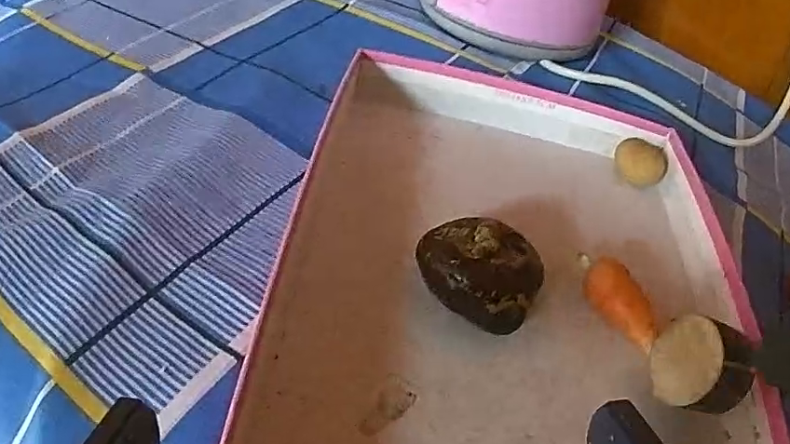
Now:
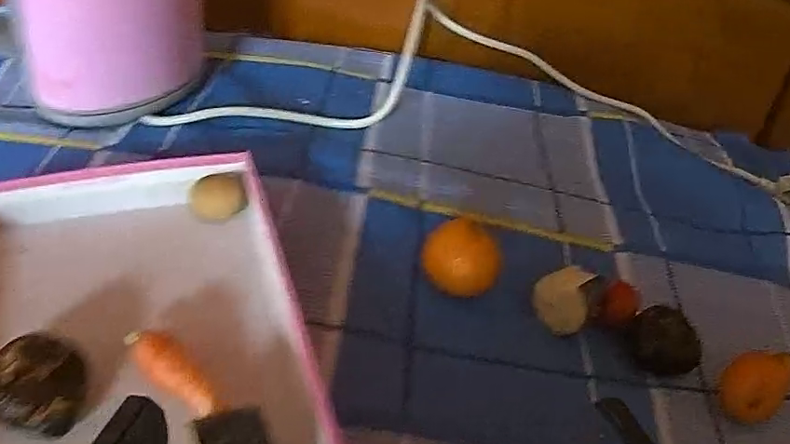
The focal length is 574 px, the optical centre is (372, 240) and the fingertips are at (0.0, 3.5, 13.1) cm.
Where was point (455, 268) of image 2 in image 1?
out of view
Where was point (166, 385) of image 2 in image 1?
[621, 318]
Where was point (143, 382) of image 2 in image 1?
[593, 308]
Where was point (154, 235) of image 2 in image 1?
[576, 174]
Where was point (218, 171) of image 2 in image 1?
[645, 137]
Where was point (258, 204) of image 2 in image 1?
[692, 180]
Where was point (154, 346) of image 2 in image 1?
[614, 278]
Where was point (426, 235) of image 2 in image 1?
[787, 263]
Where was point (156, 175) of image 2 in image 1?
[588, 117]
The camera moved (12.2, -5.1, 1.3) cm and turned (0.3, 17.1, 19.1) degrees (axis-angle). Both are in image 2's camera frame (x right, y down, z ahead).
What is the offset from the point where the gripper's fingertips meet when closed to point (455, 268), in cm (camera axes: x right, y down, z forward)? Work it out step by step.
Match in image 1: out of view, so can't triangulate
Depth ≈ 28.7 cm
Right of the camera = (x − centre x) × depth ÷ focal length = (455 − 372) × 28.7 ÷ 574 = 4.1 cm
Down from the camera = (y − centre y) × depth ÷ focal length = (268 − 240) × 28.7 ÷ 574 = 1.4 cm
From the fingertips = (right, down, depth) − fingertips = (4.1, 1.4, 28.7) − (0.0, 3.5, 13.1) = (4.1, -2.1, 15.6) cm
If I closed now, would that point be between the fingertips? no
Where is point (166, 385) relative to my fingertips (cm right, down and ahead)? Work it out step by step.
Match in image 1: (621, 318)
Lens distortion: too large to triangulate
Depth ≈ 21.9 cm
Right of the camera ≈ -8.4 cm
Down from the camera ≈ 6.0 cm
From the fingertips = (right, down, depth) − fingertips = (-8.4, 6.0, 21.9) − (0.0, 3.5, 13.1) = (-8.4, 2.5, 8.8) cm
If I closed now, would that point be between the fingertips? no
